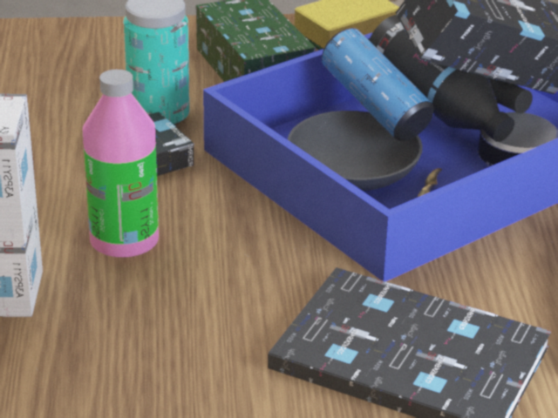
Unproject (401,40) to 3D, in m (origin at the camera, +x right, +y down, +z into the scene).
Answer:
(0.134, -0.184, 1.546)

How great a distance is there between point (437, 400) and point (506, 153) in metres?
0.394

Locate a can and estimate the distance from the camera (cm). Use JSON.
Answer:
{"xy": [377, 84], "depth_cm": 147.7}

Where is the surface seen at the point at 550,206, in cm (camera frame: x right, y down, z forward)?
(28.0, -0.2, 146.0)

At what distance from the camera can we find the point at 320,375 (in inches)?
47.67

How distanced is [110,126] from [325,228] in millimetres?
242

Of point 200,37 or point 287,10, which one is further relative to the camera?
point 287,10

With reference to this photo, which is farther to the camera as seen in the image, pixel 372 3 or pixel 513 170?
pixel 372 3

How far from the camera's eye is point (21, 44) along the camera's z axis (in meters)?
1.744

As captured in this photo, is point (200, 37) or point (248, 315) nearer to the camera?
point (248, 315)

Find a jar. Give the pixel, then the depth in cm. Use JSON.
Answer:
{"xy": [158, 56], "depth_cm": 152.4}

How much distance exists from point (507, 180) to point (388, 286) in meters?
0.179

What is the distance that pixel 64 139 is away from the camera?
155.5 centimetres

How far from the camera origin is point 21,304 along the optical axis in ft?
4.203

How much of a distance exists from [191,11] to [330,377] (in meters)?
2.638

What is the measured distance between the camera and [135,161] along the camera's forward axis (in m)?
1.317

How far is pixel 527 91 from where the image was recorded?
1537mm

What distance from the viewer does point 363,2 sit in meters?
1.780

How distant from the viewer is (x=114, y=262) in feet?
4.474
